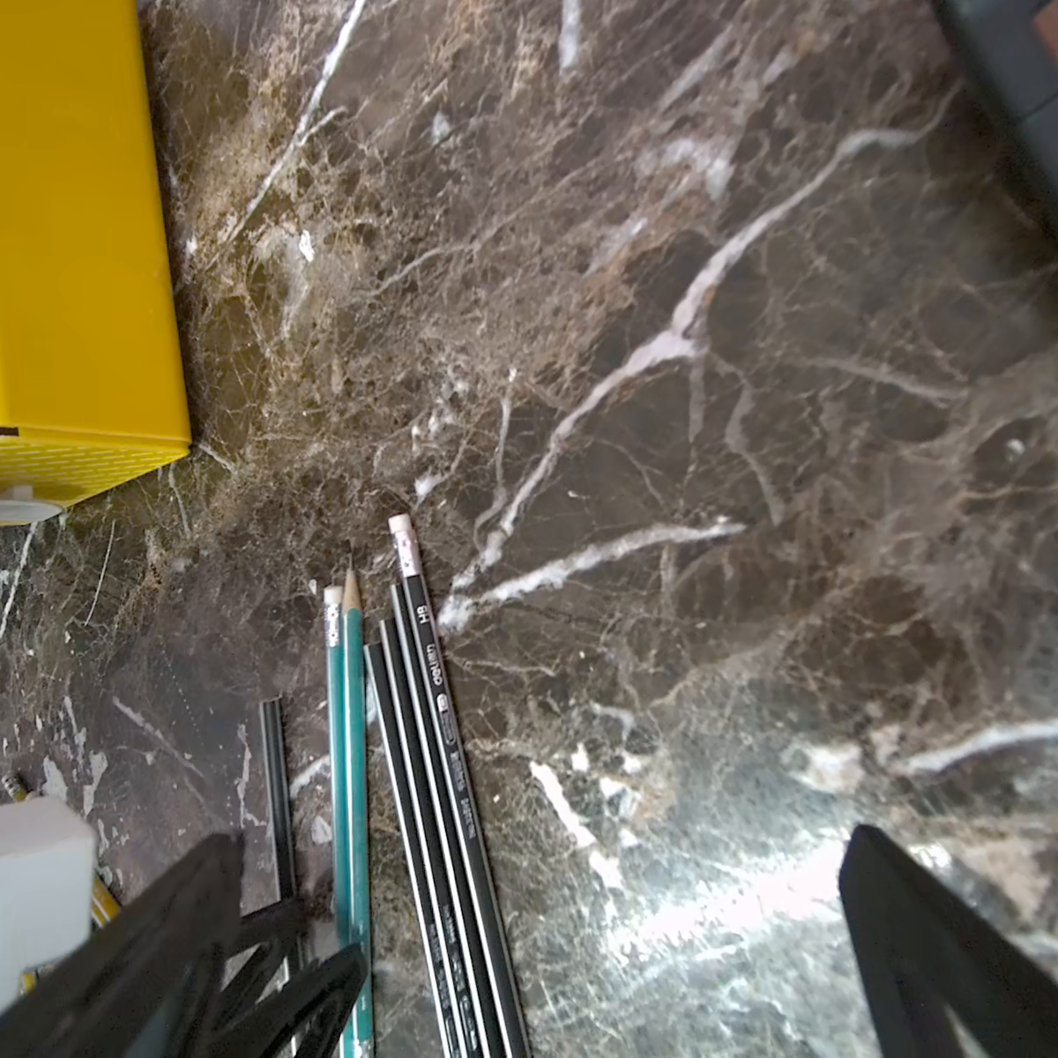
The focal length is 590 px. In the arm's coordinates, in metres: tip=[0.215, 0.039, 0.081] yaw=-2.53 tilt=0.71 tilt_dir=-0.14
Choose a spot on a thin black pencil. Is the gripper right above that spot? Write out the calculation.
Thin black pencil: at (408, 809)
Going straight down, the gripper lands at: (679, 736)
Offset right in the image ≈ -0.092 m
Offset up in the image ≈ -0.039 m
Image right, in the arm's axes = (cos(yaw), sin(yaw)) = (cos(-2.53), sin(-2.53)) = (-0.819, -0.574)
Image up, in the arm's axes = (-sin(yaw), cos(yaw)) = (0.574, -0.819)
Move = offset right × image right + offset up × image up = -0.092 × (-0.819, -0.574) + (-0.039) × (0.574, -0.819) = (0.053, 0.085) m
New position = tip + move = (0.215, 0.039) + (0.053, 0.085) = (0.268, 0.124) m
Distance to move = √(0.053² + 0.085²) = 0.100 m
Lined up (within 0.02 m)? 0.100 ≥ 0.02, so no
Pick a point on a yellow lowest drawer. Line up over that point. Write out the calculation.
Yellow lowest drawer: at (68, 317)
Going straight down, the gripper lands at: (679, 736)
Offset right in the image ≈ -0.213 m
Offset up in the image ≈ 0.123 m
Image right, in the arm's axes = (cos(yaw), sin(yaw)) = (cos(-2.53), sin(-2.53)) = (-0.819, -0.574)
Image up, in the arm's axes = (-sin(yaw), cos(yaw)) = (0.574, -0.819)
Move = offset right × image right + offset up × image up = -0.213 × (-0.819, -0.574) + 0.123 × (0.574, -0.819) = (0.245, 0.022) m
New position = tip + move = (0.215, 0.039) + (0.245, 0.022) = (0.460, 0.061) m
Distance to move = √(0.245² + 0.022²) = 0.246 m
Lined up to begin with (within 0.02 m)? 0.246 ≥ 0.02, so no
